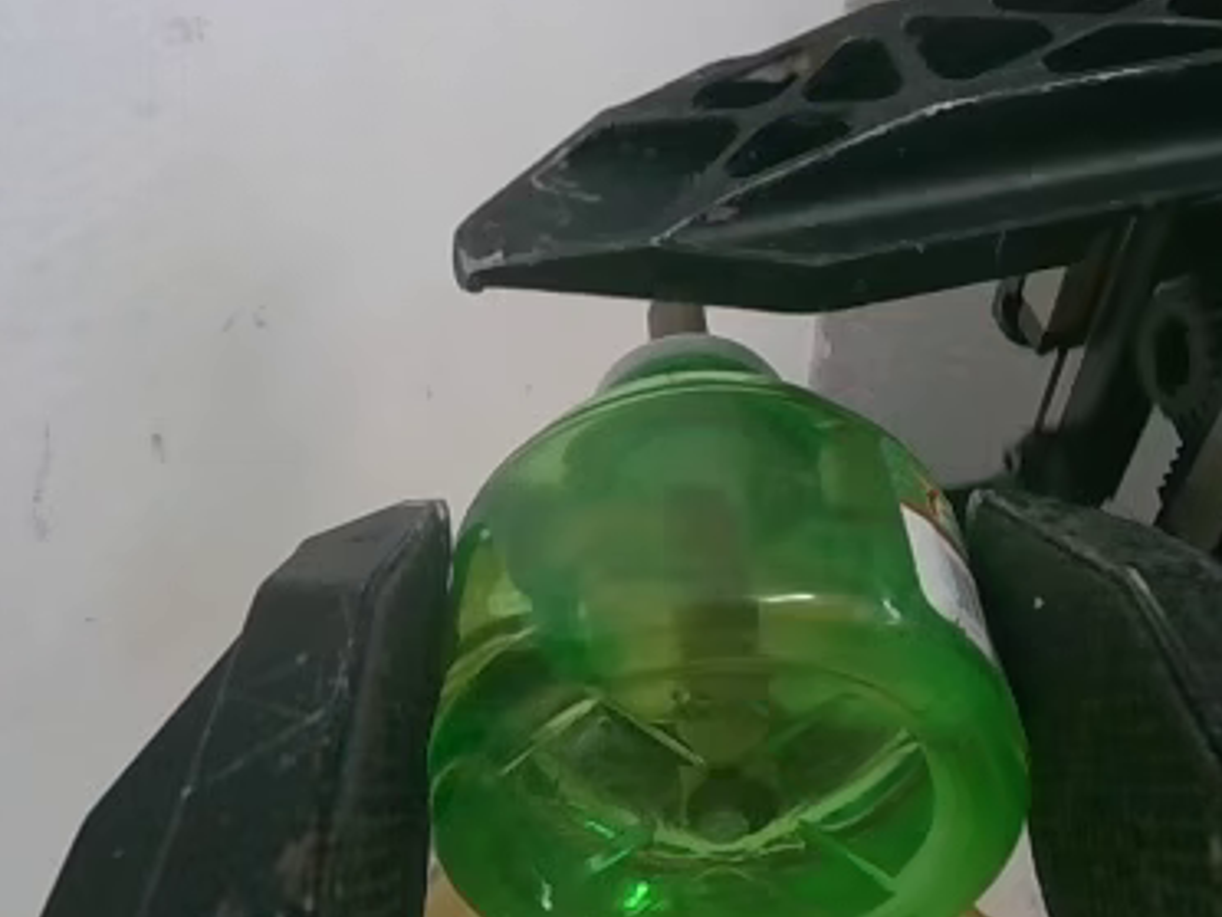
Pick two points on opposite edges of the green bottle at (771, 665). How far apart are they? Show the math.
Real size ≈ 3.6 cm
Endpoints: (448, 665), (996, 665)
Size in pixels = 996 − 448 = 548 px
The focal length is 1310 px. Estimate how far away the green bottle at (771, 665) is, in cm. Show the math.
Distance from the camera = focal length × real size / size in pixels = 1310 × 3.6 / 548 = 8.6 cm
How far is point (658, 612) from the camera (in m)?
0.084
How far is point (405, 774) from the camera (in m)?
0.080
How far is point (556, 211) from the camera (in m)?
0.098
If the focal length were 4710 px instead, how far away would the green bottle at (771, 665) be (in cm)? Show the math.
Distance from the camera = focal length × real size / size in pixels = 4710 × 3.6 / 548 = 30.9 cm
